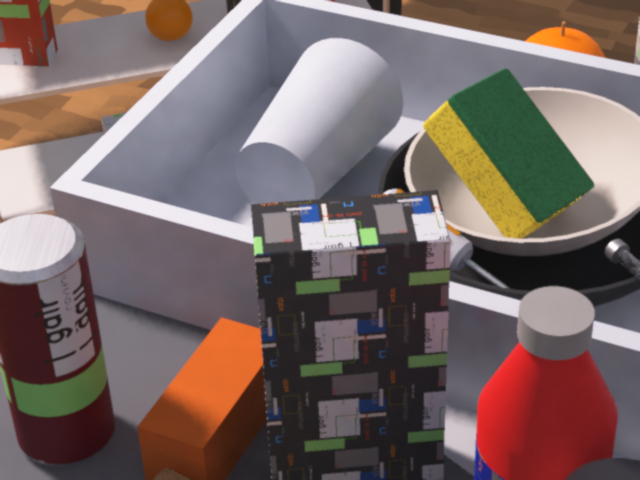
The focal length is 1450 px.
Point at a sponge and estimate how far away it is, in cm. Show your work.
Pixel: (508, 154)
Opposite edges: (460, 91), (554, 216)
Span in the image = √((554 − 460)² + (216 − 91)²) = 156 px
True span ≈ 9.1 cm
Distance from the camera = focal length × true span ÷ span in the image = 1450 × 9.1 ÷ 156 = 84.6 cm
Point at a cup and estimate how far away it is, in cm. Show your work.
Pixel: (320, 123)
Opposite edges: (245, 193), (381, 57)
Span in the image = √((381 − 245)² + (193 − 57)²) = 192 px
True span ≈ 12.8 cm
Distance from the camera = focal length × true span ÷ span in the image = 1450 × 12.8 ÷ 192 = 96.7 cm
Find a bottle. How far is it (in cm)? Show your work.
Pixel: (546, 396)
Opposite edges: (488, 383), (604, 383)
Span in the image = 604 − 488 = 116 px
True span ≈ 4.8 cm
Distance from the camera = focal length × true span ÷ span in the image = 1450 × 4.8 ÷ 116 = 60.0 cm
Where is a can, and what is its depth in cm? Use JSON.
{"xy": [52, 342], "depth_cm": 71.2}
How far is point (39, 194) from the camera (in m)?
1.968
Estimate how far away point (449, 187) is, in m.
0.905
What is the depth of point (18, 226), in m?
0.715
